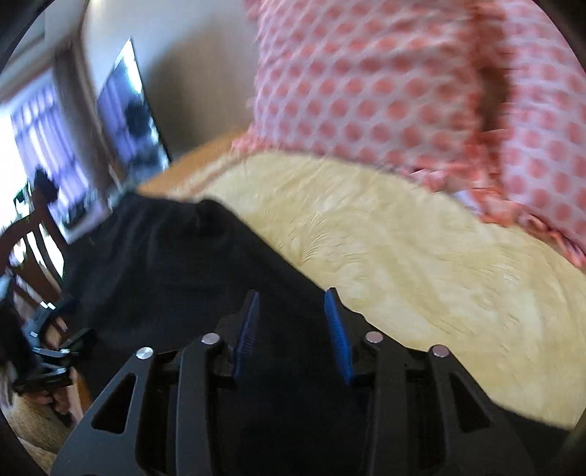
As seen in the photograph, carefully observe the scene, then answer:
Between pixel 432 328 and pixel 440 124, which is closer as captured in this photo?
pixel 432 328

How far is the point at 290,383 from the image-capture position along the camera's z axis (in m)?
0.12

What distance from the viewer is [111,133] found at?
151.5cm

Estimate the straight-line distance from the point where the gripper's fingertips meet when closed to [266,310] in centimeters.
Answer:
4.4

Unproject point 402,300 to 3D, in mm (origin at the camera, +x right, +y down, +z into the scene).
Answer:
(85, 48, 155)

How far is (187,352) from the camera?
6.5cm

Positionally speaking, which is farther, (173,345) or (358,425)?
(173,345)

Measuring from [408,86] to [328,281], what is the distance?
10.76 inches

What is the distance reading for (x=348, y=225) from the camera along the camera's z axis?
22.5 centimetres

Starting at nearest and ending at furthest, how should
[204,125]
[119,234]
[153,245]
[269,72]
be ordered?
1. [153,245]
2. [119,234]
3. [269,72]
4. [204,125]

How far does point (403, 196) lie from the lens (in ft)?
0.80

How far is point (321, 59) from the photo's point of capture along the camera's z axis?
270 mm

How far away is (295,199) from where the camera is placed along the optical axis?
27.3 cm

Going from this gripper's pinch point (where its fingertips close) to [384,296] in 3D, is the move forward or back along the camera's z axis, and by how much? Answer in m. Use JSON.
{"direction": "forward", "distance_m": 0.032}

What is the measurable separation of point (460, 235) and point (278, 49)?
41.2cm

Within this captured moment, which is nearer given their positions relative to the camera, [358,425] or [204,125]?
[358,425]

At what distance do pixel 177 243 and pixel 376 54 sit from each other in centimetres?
36.4

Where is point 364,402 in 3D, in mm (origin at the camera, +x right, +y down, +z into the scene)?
(44, 100, 106)

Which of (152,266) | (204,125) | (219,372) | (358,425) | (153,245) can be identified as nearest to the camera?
(219,372)

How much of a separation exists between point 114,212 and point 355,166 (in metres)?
0.43

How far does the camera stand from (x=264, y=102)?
0.37 metres

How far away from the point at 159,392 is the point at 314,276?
0.15 m

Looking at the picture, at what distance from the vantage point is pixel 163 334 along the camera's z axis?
156mm

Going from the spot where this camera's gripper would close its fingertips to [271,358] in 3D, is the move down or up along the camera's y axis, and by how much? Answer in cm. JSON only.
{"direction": "down", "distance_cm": 4.5}

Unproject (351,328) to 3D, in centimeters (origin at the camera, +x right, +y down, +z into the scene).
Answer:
(2.4, 3.7, 8.4)

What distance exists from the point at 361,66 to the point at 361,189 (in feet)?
0.62

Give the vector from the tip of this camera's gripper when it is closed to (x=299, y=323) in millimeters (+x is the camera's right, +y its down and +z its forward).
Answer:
(4, 24, 23)
